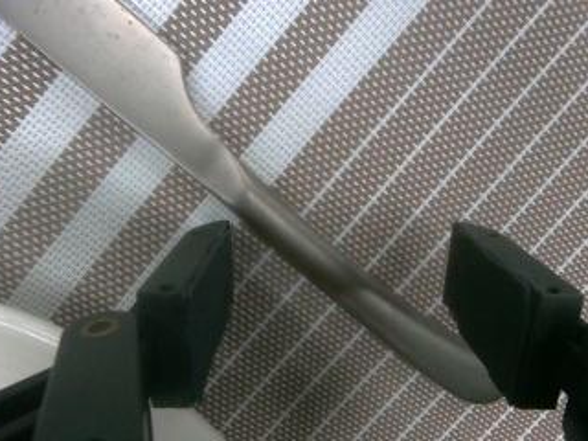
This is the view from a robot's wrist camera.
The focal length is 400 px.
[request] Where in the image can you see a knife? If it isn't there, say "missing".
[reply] (283, 221)
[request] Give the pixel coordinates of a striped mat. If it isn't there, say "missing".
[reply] (504, 118)
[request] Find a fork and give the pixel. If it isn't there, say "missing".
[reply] missing
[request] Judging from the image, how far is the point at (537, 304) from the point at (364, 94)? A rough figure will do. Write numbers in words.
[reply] Sixty-six millimetres
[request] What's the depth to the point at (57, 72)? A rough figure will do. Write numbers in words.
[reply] Ninety-six millimetres
